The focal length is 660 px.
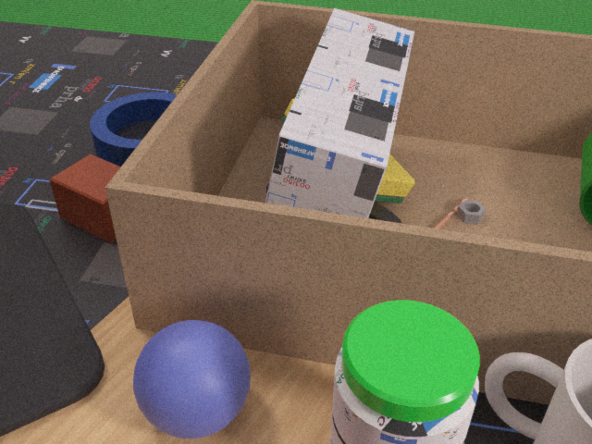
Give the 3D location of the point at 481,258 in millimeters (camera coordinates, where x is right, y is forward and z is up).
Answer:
(99, 350, -20)

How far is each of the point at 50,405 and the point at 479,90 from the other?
0.44m

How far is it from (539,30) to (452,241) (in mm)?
304

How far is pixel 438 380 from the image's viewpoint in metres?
0.29

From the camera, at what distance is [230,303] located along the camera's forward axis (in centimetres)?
41.9

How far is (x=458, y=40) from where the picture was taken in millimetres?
578

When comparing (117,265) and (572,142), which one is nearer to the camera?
(117,265)

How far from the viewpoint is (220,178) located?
57.0cm

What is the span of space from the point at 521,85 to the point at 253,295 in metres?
0.34

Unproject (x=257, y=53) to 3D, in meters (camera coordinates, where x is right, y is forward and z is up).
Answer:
(-0.036, 0.626, 0.160)

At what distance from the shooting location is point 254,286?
1.324 ft

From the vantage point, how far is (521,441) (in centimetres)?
39.2

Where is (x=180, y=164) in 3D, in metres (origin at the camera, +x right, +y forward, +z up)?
(-0.082, 0.472, 0.041)

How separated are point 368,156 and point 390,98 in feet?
0.24

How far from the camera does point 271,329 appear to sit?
16.74 inches

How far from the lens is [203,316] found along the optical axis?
1.420ft

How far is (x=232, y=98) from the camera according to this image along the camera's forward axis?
570 millimetres

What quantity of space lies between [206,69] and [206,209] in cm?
16.5

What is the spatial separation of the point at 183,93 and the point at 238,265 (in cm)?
14.5
